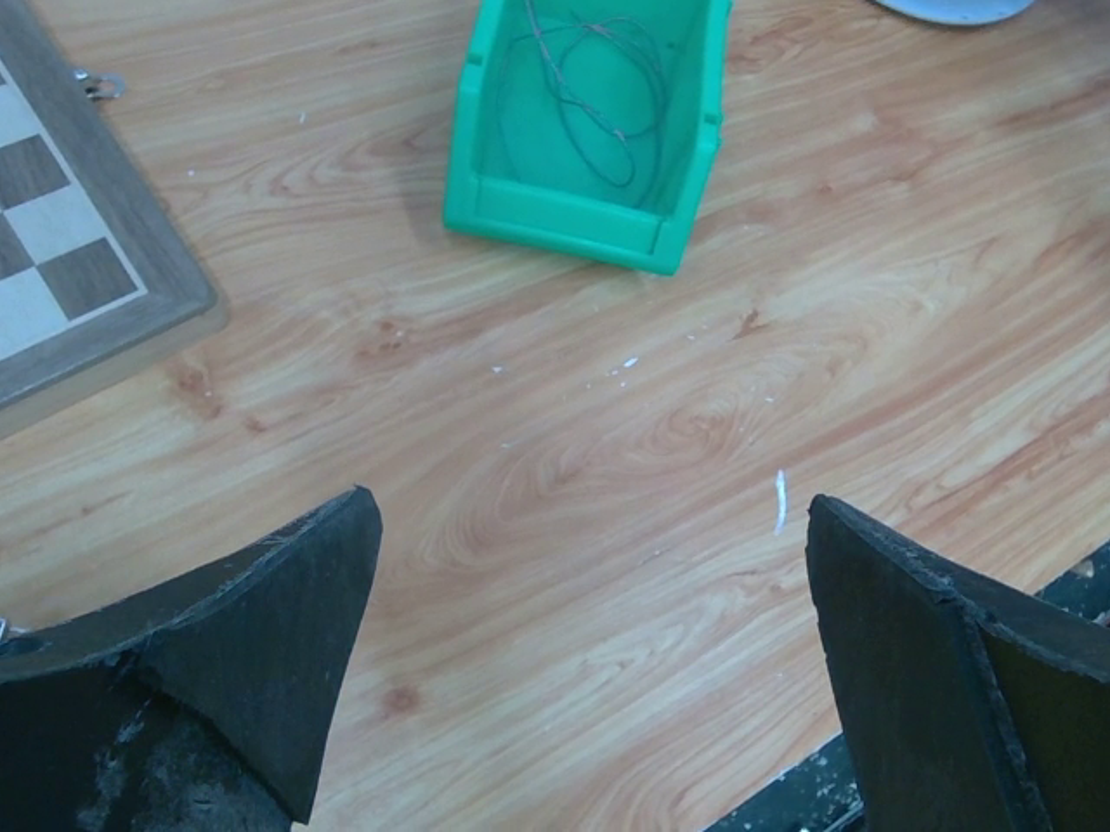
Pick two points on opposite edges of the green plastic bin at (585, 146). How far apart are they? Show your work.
True size ≈ 12.2 cm
Edge pixels: (457, 111), (719, 139)
Size in pixels = √((719 - 457)² + (139 - 111)²) = 263 px
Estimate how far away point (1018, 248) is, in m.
0.478
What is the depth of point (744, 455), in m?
0.395
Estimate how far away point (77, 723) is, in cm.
6.3
